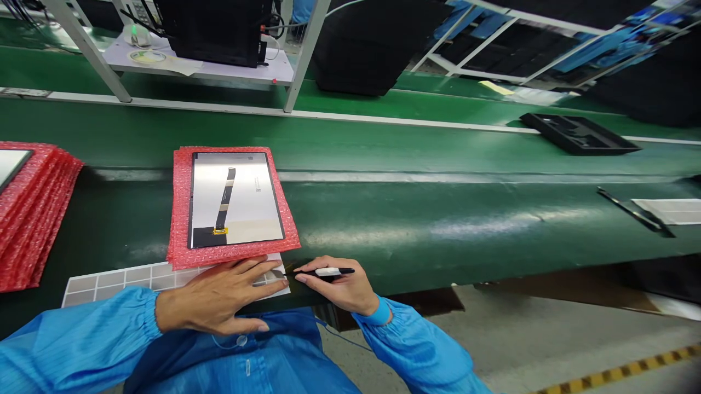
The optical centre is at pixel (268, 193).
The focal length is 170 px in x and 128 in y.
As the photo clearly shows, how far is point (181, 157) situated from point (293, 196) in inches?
10.09

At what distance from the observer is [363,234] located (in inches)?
14.58

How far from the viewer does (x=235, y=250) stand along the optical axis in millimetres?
270

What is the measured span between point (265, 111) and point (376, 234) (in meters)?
0.557

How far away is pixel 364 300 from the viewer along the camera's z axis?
245 millimetres

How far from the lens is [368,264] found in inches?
13.22

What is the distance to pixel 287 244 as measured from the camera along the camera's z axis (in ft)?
0.956

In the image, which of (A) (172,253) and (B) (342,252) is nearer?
(A) (172,253)

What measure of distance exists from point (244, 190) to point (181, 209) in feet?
0.376

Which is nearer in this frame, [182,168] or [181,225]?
[181,225]

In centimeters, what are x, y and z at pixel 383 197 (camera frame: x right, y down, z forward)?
(28.4, 1.3, 43.0)

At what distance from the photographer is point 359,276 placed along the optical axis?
0.797 ft

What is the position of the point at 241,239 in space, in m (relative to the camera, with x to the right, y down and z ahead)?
(-0.044, 0.096, 0.272)

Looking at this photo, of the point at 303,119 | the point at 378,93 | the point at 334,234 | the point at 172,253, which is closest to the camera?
the point at 172,253

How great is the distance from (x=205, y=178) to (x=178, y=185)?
5.0 cm

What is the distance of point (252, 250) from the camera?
0.275m

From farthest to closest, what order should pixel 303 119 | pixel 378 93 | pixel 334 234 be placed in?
pixel 378 93, pixel 303 119, pixel 334 234

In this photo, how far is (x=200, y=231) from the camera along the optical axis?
274 mm

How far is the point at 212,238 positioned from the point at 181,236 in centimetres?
4.8

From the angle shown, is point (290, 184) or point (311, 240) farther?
point (290, 184)

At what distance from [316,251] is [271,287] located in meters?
0.124

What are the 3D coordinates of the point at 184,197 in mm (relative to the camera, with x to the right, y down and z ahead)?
(-148, 10, 301)

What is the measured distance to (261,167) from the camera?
14.03 inches
